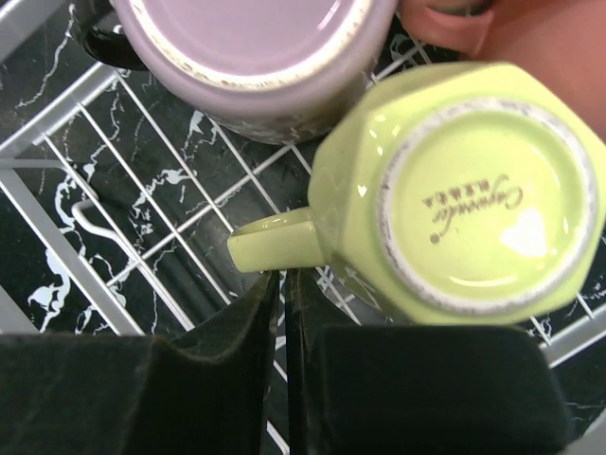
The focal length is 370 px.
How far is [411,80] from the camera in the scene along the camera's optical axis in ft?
0.30

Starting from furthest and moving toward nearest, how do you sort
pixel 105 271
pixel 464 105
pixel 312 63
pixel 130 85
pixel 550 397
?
1. pixel 105 271
2. pixel 130 85
3. pixel 312 63
4. pixel 464 105
5. pixel 550 397

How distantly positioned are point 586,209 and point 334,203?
2.26 inches

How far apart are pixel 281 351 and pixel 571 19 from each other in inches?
8.80

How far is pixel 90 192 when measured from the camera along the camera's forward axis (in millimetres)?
224

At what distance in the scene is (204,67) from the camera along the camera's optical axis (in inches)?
4.02

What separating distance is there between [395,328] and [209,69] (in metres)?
0.09

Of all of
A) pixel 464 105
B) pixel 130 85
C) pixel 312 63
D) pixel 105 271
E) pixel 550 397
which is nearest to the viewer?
pixel 550 397

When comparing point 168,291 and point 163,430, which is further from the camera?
point 168,291

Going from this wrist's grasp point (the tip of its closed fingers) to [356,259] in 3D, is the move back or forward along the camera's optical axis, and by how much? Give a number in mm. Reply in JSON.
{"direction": "back", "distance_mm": 58}

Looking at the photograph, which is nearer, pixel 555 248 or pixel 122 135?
pixel 555 248

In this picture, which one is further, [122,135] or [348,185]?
[122,135]

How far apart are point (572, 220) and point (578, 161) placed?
0.01 meters

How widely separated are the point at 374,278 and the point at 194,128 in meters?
0.18

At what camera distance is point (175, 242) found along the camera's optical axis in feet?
0.81

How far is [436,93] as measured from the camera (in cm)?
7.9

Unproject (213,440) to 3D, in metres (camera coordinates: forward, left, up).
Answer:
(0.061, 0.015, -0.035)

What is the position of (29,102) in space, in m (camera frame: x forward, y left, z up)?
(0.236, 0.176, 0.082)

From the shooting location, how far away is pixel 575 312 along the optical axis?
9.48 inches

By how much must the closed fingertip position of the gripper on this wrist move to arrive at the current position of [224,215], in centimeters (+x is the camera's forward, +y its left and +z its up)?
(9.3, 4.3, 2.7)

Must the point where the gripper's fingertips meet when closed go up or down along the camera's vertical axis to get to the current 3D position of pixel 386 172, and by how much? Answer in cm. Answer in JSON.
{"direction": "up", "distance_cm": 2.9}

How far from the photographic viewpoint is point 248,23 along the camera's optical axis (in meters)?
0.10

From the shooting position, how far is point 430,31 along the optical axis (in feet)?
0.51

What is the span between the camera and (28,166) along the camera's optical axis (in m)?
0.21

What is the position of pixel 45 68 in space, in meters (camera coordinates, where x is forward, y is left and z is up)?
(0.232, 0.163, 0.102)

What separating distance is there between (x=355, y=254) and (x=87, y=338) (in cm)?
6.6

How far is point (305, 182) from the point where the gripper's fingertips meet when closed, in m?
0.10
